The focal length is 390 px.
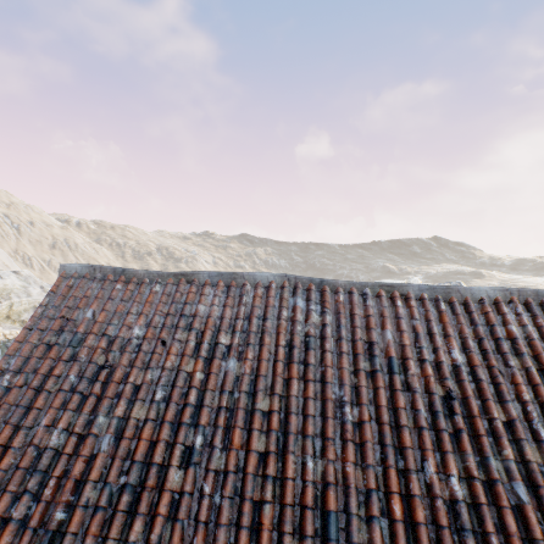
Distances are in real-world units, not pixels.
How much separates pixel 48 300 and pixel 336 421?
4206 millimetres

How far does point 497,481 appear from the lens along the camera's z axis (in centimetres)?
361

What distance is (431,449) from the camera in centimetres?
382

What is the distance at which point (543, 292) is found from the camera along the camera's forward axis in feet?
17.7

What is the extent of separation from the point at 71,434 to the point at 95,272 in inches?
102

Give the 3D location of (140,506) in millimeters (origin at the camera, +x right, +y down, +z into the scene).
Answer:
(-1186, 2127, 3317)

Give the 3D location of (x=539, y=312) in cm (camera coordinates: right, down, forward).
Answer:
(340, 56, 526)

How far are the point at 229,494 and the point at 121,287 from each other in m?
3.33

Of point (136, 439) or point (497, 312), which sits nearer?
point (136, 439)

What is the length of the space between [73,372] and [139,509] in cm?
185

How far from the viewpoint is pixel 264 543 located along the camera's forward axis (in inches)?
124

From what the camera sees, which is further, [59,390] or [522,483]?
[59,390]

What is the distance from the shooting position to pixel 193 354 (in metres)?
4.67

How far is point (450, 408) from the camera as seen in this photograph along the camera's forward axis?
13.7 ft

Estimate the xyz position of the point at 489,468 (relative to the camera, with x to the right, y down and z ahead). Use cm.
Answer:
(201, 185, 370)

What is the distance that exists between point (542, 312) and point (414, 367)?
2.04 meters

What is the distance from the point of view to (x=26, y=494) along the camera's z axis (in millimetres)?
3358

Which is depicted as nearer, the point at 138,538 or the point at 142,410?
the point at 138,538

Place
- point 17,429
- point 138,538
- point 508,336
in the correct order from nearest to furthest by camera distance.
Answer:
1. point 138,538
2. point 17,429
3. point 508,336

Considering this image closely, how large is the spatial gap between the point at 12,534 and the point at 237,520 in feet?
6.49

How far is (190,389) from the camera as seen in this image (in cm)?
424

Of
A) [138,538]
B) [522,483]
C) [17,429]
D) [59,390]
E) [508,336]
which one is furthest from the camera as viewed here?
[508,336]

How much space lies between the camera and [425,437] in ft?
12.8
